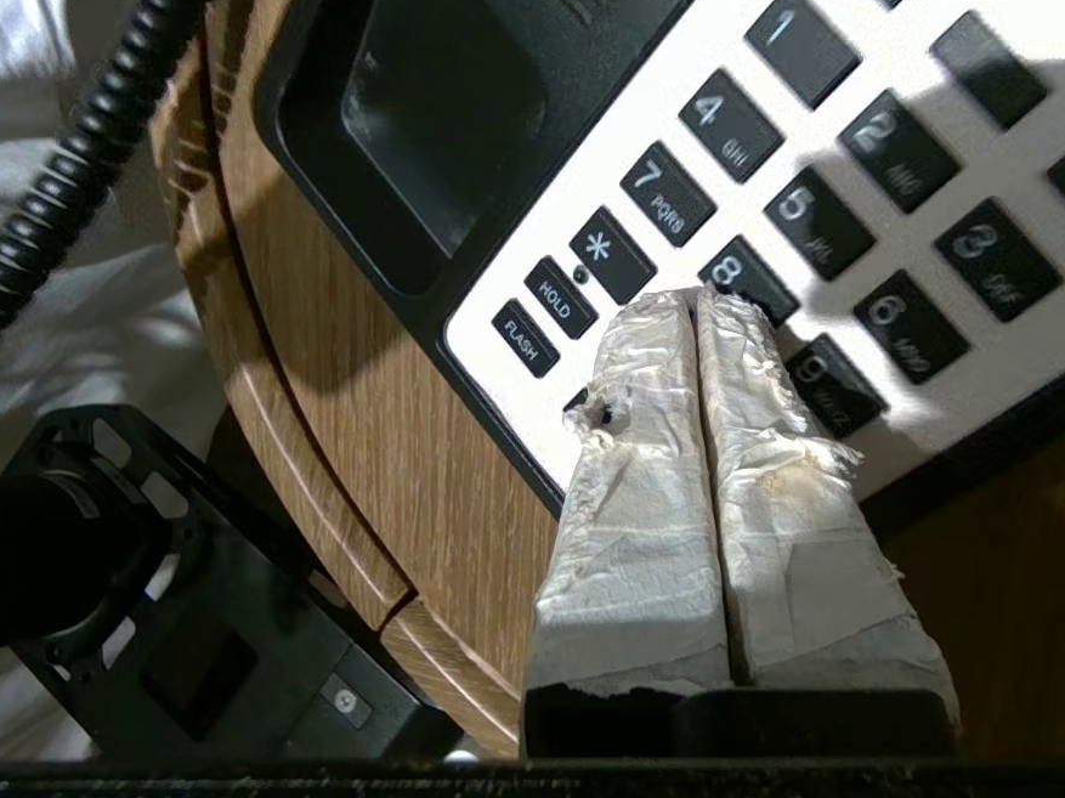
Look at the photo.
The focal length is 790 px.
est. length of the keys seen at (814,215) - 1.5 cm
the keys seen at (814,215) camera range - 11.6 cm
